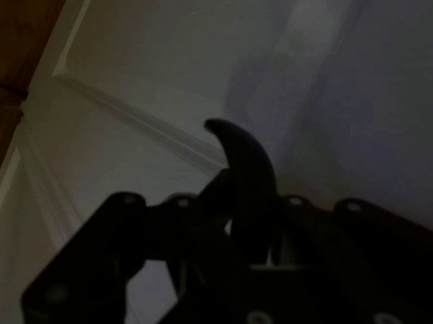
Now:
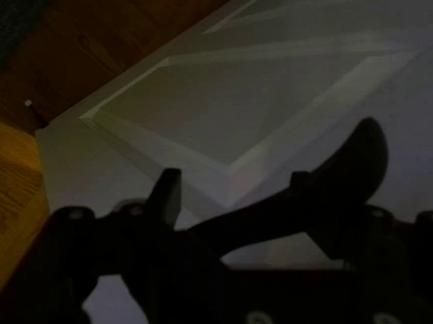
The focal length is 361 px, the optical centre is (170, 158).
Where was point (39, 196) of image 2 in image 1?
out of view
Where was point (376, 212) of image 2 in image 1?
on the gripper
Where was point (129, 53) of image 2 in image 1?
out of view
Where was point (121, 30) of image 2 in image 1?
out of view
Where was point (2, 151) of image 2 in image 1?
out of view
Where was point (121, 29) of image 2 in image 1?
out of view
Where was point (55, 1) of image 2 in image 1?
out of view
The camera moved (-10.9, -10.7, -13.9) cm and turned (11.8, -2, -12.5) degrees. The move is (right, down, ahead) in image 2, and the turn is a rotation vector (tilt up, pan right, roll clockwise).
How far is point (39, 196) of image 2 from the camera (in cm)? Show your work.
Same point in image 1: out of view, so can't triangulate
Estimated depth ≈ 102.8 cm
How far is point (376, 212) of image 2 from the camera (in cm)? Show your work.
Same point in image 1: it moves with the camera, so can't triangulate
Estimated depth ≈ 12.2 cm
